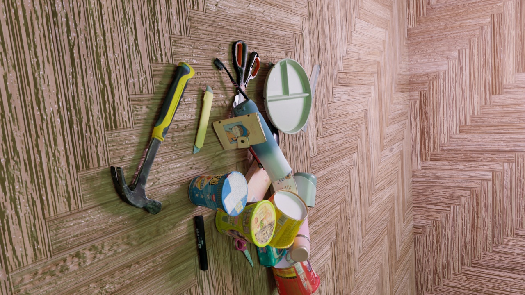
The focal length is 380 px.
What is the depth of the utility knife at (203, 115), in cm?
88.6
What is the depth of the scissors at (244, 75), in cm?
101.9
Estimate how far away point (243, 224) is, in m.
0.873
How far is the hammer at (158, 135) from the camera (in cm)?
76.7
